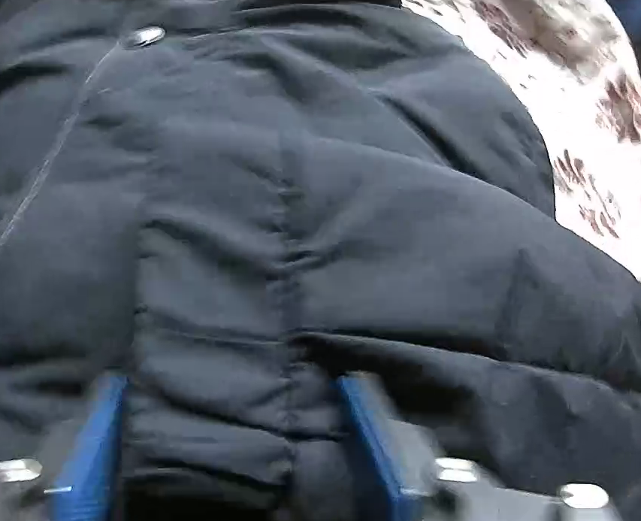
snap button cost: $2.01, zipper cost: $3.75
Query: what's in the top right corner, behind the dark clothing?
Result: white fabric with a floral print
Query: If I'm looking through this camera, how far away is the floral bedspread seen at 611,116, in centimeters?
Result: 68.8cm
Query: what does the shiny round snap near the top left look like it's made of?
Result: metal
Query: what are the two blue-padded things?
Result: gripper fingers
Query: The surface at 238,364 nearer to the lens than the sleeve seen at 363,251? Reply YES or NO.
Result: YES
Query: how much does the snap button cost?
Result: $2.01
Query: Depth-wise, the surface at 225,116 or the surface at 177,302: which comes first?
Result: the surface at 177,302
